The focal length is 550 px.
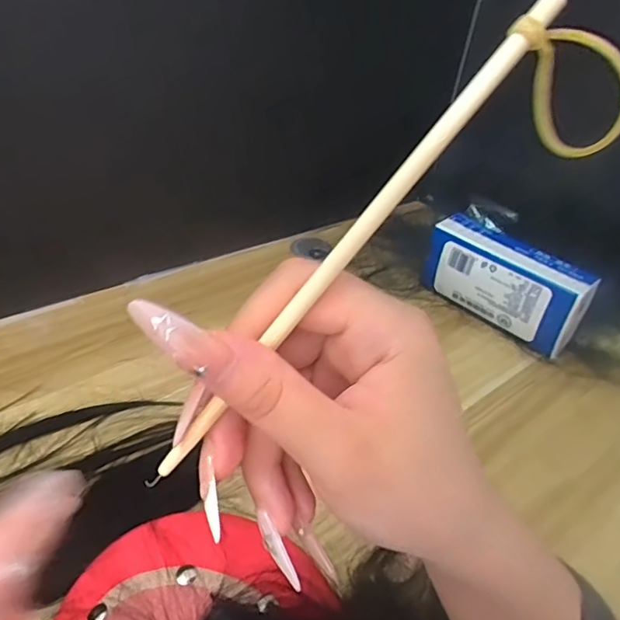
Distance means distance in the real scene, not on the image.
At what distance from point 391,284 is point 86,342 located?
0.377 meters

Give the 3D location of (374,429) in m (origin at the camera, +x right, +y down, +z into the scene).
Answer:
(0.019, 0.035, 0.162)

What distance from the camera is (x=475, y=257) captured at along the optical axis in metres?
0.621

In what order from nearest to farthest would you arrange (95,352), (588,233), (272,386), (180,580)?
(272,386) < (180,580) < (95,352) < (588,233)

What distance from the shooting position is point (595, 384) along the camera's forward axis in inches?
23.35

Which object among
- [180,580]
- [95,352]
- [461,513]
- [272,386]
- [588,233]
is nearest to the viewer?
[272,386]

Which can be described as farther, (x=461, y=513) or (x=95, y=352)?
(x=95, y=352)

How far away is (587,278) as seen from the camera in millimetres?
600

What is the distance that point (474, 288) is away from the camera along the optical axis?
2.079 ft

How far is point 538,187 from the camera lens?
2.432 feet

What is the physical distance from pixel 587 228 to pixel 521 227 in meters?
0.116

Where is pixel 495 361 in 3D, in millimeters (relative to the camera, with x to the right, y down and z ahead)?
(200, 56, 598)

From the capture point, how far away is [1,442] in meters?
0.441

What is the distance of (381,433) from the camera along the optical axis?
16.1 centimetres

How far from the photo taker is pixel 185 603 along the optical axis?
0.243m

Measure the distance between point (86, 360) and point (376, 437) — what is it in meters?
0.416

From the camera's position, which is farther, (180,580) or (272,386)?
(180,580)

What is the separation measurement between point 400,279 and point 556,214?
24.4cm

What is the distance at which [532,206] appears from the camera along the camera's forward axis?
2.547 ft

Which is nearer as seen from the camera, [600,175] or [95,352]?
[95,352]

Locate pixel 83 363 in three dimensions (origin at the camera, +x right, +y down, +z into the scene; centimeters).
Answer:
(-21.1, 5.0, 50.5)

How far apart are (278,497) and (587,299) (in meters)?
0.529

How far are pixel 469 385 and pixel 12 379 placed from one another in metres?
0.443
